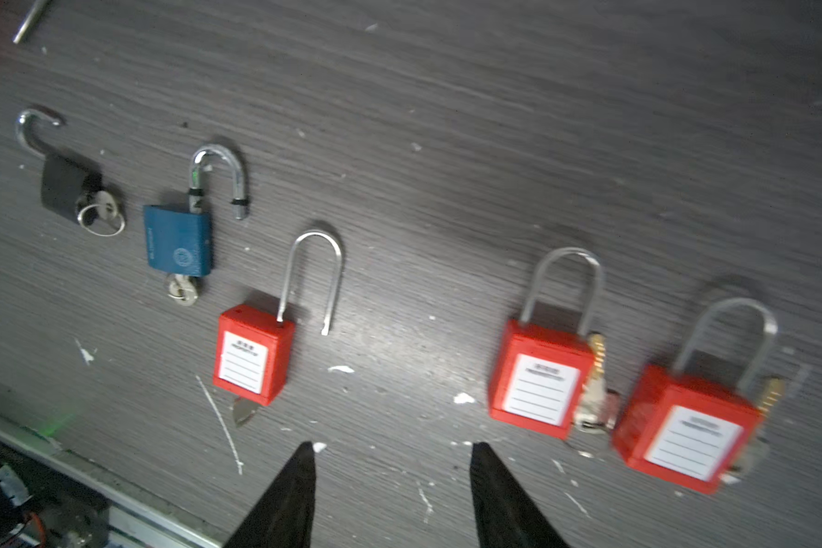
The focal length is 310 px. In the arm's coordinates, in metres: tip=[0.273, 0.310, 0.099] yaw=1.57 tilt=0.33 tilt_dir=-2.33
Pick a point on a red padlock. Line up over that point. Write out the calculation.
Red padlock: pixel (685, 428)
Going straight down, the gripper lands at: (431, 337)
Offset right in the image ~ 0.119 m
Offset up in the image ~ -0.023 m
Image right, in the arm's axes = (cos(yaw), sin(yaw)) = (cos(1.57), sin(1.57)) = (0.001, 1.000)
Image up, in the arm's axes = (-sin(yaw), cos(yaw)) = (-1.000, 0.001)
Move = offset right * image right + offset up * image up = 0.119 * (0.001, 1.000) + (-0.023) * (-1.000, 0.001) = (0.023, 0.119) m
Goal = tip + move = (0.273, 0.310) + (0.023, 0.119) = (0.296, 0.429) m
Length of the move = sqrt(0.023**2 + 0.119**2) = 0.121 m
Lined up already (within 0.02 m)? 0.121 >= 0.02, so no
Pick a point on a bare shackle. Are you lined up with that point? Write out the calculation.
Bare shackle: pixel (571, 250)
Going straight down, the gripper lands at: (431, 337)
Offset right in the image ~ 0.064 m
Offset up in the image ~ 0.050 m
Image right, in the arm's axes = (cos(yaw), sin(yaw)) = (cos(1.57), sin(1.57)) = (0.001, 1.000)
Image up, in the arm's axes = (-sin(yaw), cos(yaw)) = (-1.000, 0.001)
Move = offset right * image right + offset up * image up = 0.064 * (0.001, 1.000) + 0.050 * (-1.000, 0.001) = (-0.050, 0.064) m
Goal = tip + move = (0.273, 0.310) + (-0.050, 0.064) = (0.223, 0.374) m
Length of the move = sqrt((-0.050)**2 + 0.064**2) = 0.081 m
Lined up (within 0.02 m)? 0.081 >= 0.02, so no
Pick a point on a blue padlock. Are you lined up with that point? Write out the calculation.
Blue padlock: pixel (177, 229)
Going straight down, the gripper lands at: (431, 337)
Offset right in the image ~ -0.142 m
Offset up in the image ~ 0.056 m
Image right, in the arm's axes = (cos(yaw), sin(yaw)) = (cos(1.57), sin(1.57)) = (0.001, 1.000)
Image up, in the arm's axes = (-sin(yaw), cos(yaw)) = (-1.000, 0.001)
Move = offset right * image right + offset up * image up = -0.142 * (0.001, 1.000) + 0.056 * (-1.000, 0.001) = (-0.056, -0.142) m
Goal = tip + move = (0.273, 0.310) + (-0.056, -0.142) = (0.217, 0.168) m
Length of the move = sqrt((-0.056)**2 + (-0.142)**2) = 0.153 m
Lined up (within 0.02 m)? 0.153 >= 0.02, so no
